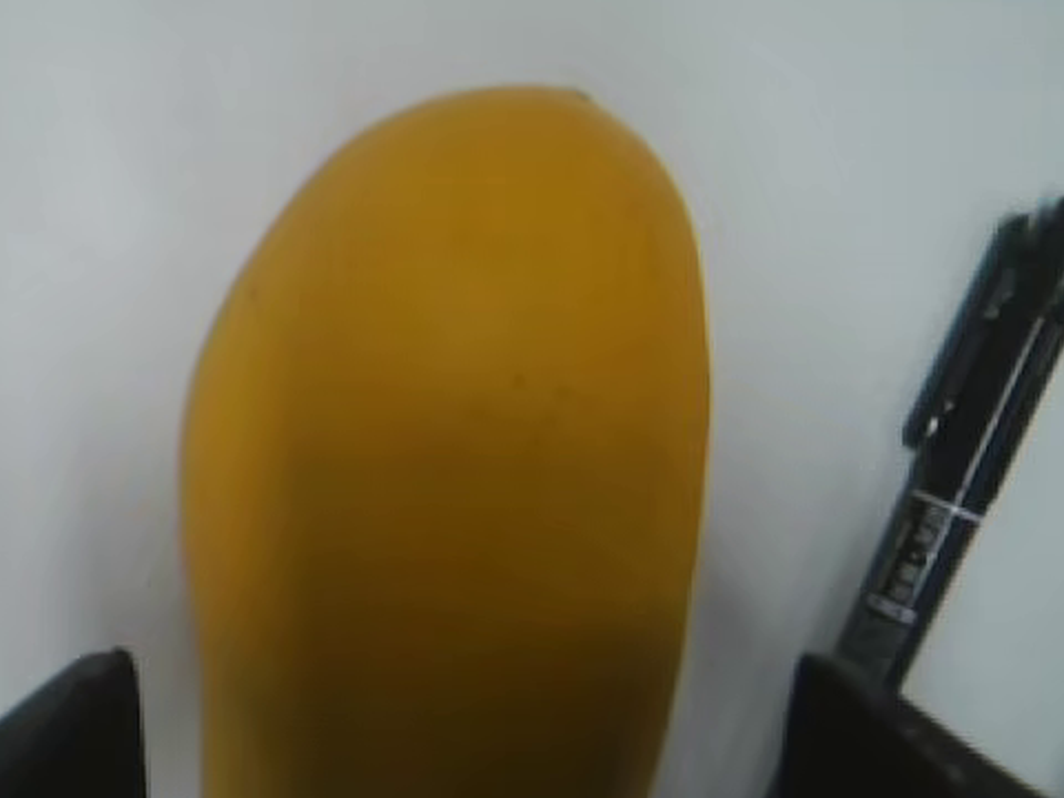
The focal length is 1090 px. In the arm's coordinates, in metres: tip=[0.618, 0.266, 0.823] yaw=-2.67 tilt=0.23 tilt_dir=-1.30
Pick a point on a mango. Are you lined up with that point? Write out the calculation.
Mango: at (446, 535)
Going straight down, the gripper lands at: (455, 732)
Error right in the image: about -0.002 m
Error up in the image: about 0.023 m
Image right, in the arm's axes = (cos(yaw), sin(yaw)) = (cos(-2.67), sin(-2.67)) = (-0.891, -0.454)
Image up, in the arm's axes = (-sin(yaw), cos(yaw)) = (0.454, -0.891)
Move = error right * image right + error up * image up = -0.002 * (-0.891, -0.454) + 0.023 * (0.454, -0.891) = (0.012, -0.020) m
Goal = tip + move = (0.618, 0.266) + (0.012, -0.020) = (0.630, 0.246) m
Distance to move = sqrt(0.012^2 + (-0.020)^2) = 0.023 m
Lined up (within 0.02 m)? 0.023 >= 0.02, so no
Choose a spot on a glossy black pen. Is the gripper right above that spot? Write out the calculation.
Glossy black pen: at (934, 559)
Going straight down, the gripper lands at: (455, 732)
Error right in the image: about 0.072 m
Error up in the image: about 0.009 m
Image right, in the arm's axes = (cos(yaw), sin(yaw)) = (cos(-2.67), sin(-2.67)) = (-0.891, -0.454)
Image up, in the arm's axes = (-sin(yaw), cos(yaw)) = (0.454, -0.891)
Move = error right * image right + error up * image up = 0.072 * (-0.891, -0.454) + 0.009 * (0.454, -0.891) = (-0.060, -0.041) m
Goal = tip + move = (0.618, 0.266) + (-0.060, -0.041) = (0.558, 0.225) m
Distance to move = sqrt((-0.060)^2 + (-0.041)^2) = 0.073 m
Lined up (within 0.02 m)? 0.073 >= 0.02, so no
